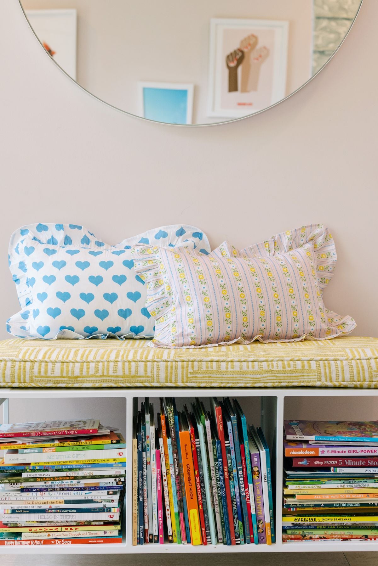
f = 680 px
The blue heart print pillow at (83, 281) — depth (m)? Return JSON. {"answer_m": 1.57}
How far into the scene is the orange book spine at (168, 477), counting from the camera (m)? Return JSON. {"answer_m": 1.31}
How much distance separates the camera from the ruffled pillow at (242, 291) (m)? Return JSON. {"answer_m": 1.48}
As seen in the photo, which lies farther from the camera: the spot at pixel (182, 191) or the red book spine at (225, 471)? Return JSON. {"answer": "spot at pixel (182, 191)"}
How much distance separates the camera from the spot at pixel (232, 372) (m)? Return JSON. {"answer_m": 1.28}
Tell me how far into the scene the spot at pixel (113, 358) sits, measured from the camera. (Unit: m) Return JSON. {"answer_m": 1.28}
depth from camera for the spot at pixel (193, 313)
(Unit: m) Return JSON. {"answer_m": 1.45}
